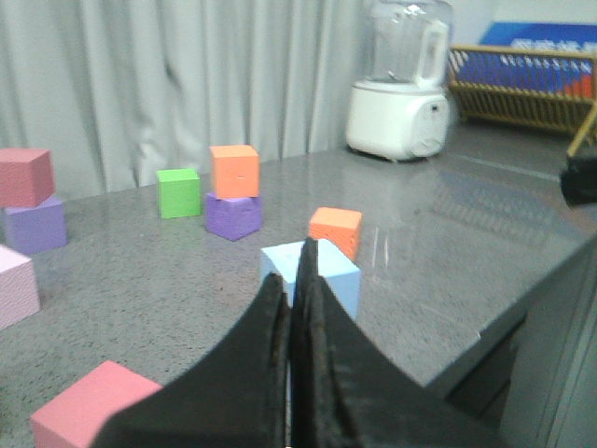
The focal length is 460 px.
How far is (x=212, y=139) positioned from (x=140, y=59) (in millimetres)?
211

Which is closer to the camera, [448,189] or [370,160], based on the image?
[448,189]

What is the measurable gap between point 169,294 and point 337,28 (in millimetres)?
789

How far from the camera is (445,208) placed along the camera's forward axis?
0.811m

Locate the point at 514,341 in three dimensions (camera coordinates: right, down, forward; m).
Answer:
(0.309, 0.198, 0.662)

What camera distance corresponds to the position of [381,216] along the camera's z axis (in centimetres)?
76.7

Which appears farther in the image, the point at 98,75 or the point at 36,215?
the point at 98,75

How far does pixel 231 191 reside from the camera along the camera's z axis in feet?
2.116

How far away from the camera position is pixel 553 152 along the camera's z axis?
1.244 meters

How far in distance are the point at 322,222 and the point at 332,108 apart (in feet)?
2.090

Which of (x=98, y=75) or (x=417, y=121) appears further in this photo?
(x=417, y=121)

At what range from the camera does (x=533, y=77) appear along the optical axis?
1352 millimetres

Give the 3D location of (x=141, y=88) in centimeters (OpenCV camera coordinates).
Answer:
(-27.7, -20.1, 80.5)

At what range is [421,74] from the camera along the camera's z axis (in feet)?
3.485

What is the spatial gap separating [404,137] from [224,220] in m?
0.556

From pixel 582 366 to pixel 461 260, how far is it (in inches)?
30.76

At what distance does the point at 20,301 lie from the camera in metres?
0.461

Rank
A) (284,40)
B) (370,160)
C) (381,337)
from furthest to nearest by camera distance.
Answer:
(370,160), (284,40), (381,337)

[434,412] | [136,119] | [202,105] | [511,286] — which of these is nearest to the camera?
[434,412]

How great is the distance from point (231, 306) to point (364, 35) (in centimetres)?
84.8

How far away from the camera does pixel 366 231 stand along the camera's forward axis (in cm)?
70.8

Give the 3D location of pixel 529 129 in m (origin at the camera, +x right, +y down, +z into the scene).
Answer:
(0.740, -0.238, 1.483)

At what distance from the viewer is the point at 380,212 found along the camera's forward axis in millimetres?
784
